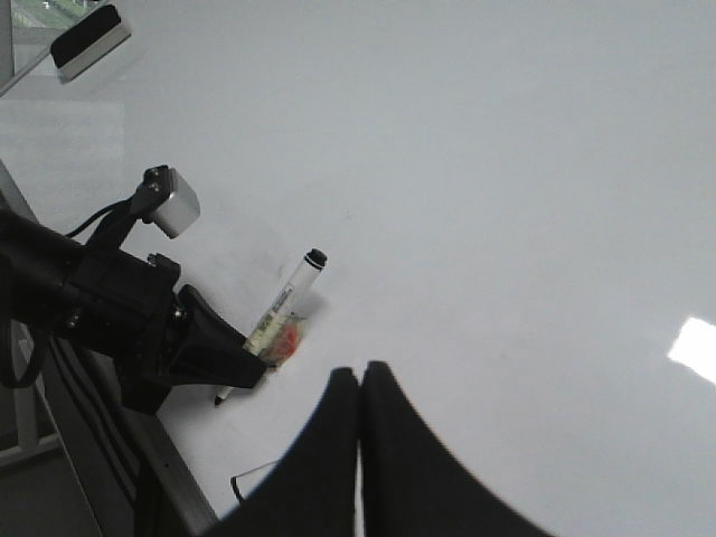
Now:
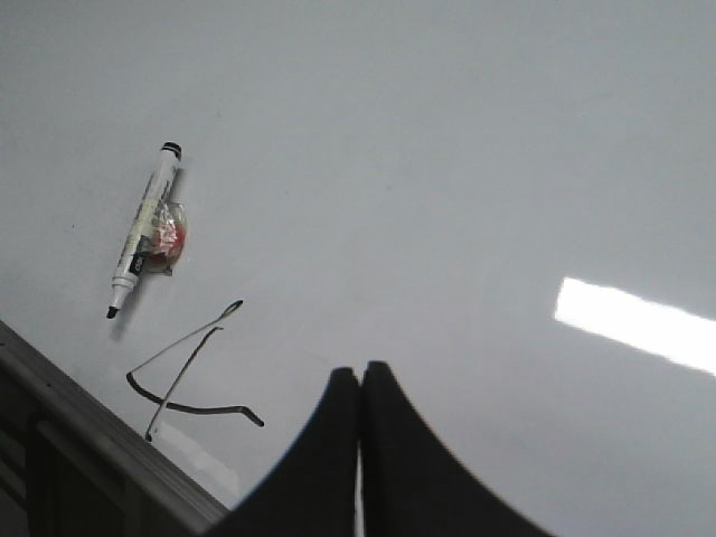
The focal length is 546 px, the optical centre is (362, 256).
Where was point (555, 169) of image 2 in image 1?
[691, 397]
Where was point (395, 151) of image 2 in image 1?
[517, 316]
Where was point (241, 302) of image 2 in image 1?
hidden
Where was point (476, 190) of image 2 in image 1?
[596, 394]
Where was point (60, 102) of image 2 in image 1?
[214, 162]
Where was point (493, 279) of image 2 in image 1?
[596, 510]
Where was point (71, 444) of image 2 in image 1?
[176, 517]
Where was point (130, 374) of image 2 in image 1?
[234, 478]
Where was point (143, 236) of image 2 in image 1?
[263, 349]
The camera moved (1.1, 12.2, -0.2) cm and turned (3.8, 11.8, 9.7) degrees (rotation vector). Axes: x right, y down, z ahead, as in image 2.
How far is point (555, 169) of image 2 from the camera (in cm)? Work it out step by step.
Same point in image 1: (691, 397)
Lens distortion: small
Without the rotation = (691, 397) rotated by (-3.8, -11.8, -9.7) degrees = (577, 376)
Shift in y = 376 - 169 = 207 px
Pixels from centre = 376 - 256 = 120 px
Depth = (focal length * move down - pixels from centre * move ahead) / shift = (546 * 12.2 - 120 * (-0.2)) / 207 = (6661.2 - (-24)) / 207 = 6685.2 / 207 = 32.3 cm
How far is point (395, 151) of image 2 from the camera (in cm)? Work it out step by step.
Same point in image 1: (517, 316)
Lens distortion: small
Without the rotation = (517, 316) rotated by (-3.8, -11.8, -9.7) degrees = (412, 333)
Shift in y = 333 - 151 = 182 px
Pixels from centre = 333 - 256 = 77 px
Depth = (focal length * move down - pixels from centre * move ahead) / shift = (546 * 12.2 - 77 * (-0.2)) / 182 = (6661.2 - (-15.4)) / 182 = 6676.6 / 182 = 36.7 cm
